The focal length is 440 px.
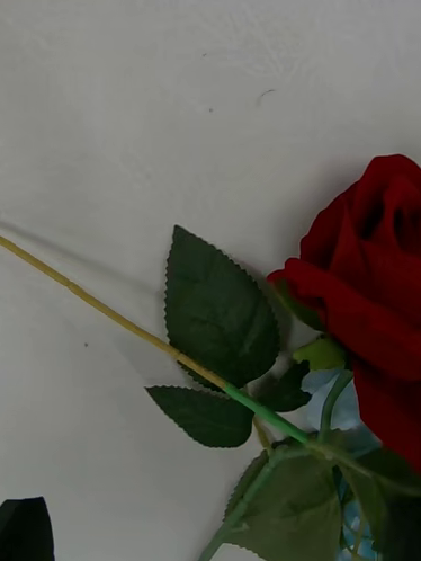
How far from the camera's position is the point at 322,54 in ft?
0.49

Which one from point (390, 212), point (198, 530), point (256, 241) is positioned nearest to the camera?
point (390, 212)

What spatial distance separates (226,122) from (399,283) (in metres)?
0.08

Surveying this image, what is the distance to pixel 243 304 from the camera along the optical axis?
0.18 m

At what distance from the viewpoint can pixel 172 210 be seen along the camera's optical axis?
0.17 m

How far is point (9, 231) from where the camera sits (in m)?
0.17

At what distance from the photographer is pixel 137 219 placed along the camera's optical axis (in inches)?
6.79

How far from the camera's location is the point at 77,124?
0.16 metres

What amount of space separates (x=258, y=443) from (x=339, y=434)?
0.04 m

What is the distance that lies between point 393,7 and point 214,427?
0.563ft

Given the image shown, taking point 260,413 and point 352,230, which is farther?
point 260,413

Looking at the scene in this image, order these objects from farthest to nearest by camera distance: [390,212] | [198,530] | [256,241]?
[198,530] > [256,241] > [390,212]

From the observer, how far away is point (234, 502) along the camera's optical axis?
0.783 feet

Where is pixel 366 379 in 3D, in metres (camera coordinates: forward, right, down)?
(0.140, 0.050, 0.032)

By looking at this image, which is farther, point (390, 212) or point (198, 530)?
point (198, 530)

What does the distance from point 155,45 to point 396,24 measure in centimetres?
7.9

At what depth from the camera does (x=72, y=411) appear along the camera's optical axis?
212 mm

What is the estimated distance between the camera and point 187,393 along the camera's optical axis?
0.18m

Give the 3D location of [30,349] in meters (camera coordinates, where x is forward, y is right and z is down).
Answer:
(0.197, -0.080, 0.031)

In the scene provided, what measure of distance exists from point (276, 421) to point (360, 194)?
10.9 centimetres

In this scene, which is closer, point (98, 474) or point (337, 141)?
point (337, 141)

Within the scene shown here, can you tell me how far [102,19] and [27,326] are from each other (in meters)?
0.12

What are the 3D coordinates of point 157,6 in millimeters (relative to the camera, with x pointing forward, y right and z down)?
(143, -17, -88)
